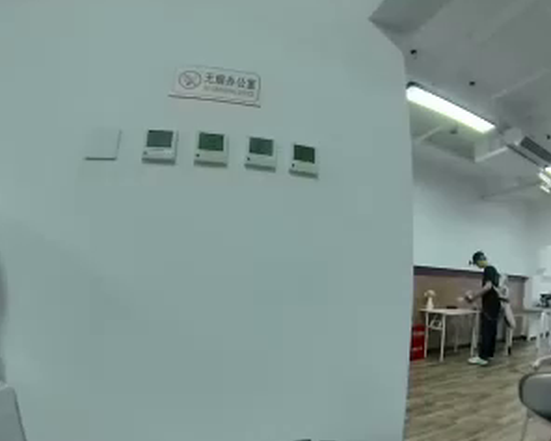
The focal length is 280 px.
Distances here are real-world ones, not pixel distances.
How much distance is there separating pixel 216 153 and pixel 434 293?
4316 millimetres

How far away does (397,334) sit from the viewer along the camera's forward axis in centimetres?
81.6

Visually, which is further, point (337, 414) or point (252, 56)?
point (252, 56)

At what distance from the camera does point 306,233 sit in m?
0.812

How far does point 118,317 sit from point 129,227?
0.228 meters

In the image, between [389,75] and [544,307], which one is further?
[544,307]

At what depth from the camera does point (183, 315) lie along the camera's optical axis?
0.686 metres

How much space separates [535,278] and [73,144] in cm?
710.8

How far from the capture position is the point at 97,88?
76.4 centimetres

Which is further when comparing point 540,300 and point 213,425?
point 540,300

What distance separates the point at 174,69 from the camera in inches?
32.55

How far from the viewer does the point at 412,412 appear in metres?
1.890

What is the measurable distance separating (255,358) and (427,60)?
11.556 ft

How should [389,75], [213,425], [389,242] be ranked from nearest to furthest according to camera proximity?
[213,425] < [389,242] < [389,75]

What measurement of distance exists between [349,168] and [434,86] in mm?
3226

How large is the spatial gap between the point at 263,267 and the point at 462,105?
3.059 meters

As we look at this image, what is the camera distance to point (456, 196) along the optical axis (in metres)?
4.420

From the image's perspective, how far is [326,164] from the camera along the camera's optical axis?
875mm

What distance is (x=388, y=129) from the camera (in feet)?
3.188

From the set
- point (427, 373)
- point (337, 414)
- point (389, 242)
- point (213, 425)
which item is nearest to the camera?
point (213, 425)

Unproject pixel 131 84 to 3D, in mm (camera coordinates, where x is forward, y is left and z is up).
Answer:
(788, 410, 405)

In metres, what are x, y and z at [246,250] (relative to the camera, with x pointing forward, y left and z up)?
(0.762, 0.078, -0.078)

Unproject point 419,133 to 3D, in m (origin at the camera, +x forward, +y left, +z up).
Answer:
(3.825, -2.001, 1.345)
